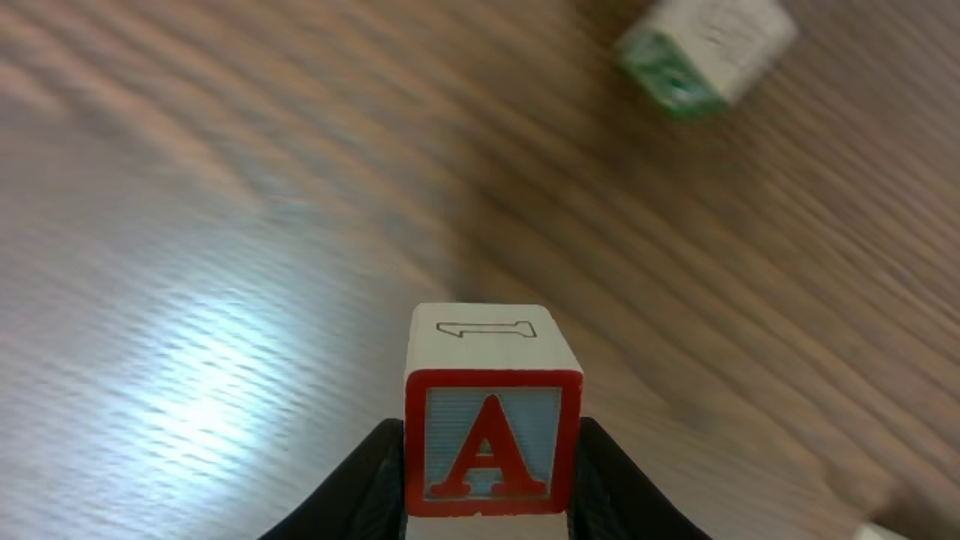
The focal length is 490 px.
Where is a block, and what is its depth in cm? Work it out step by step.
Position in the image: (495, 374)
Opposite edges: (405, 410), (579, 410)
Size in pixels = 579 − 405 = 174 px
Actual size ≈ 2.9 cm
Depth = focal length × actual size / size in pixels = 490 × 2.9 / 174 = 8.2 cm
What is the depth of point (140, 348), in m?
0.155
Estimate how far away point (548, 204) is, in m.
0.169
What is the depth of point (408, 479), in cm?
8.3
